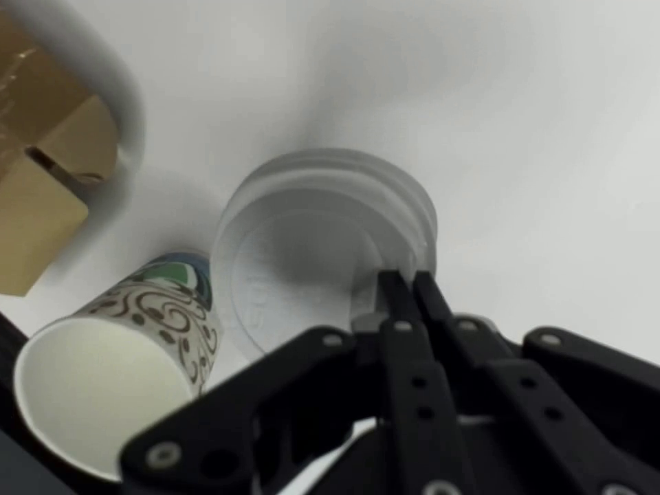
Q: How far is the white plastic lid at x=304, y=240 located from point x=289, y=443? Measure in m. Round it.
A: 0.07
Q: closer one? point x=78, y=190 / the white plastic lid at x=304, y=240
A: white plastic lid at x=304, y=240
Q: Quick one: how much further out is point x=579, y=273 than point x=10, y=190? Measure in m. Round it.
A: 0.06
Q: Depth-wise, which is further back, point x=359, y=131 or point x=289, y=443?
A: point x=359, y=131
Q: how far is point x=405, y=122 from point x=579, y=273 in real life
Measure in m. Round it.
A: 0.14
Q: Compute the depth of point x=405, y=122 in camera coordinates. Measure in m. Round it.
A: 0.27
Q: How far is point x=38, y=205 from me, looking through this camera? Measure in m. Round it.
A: 0.25
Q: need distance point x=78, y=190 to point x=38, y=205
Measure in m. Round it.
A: 0.04
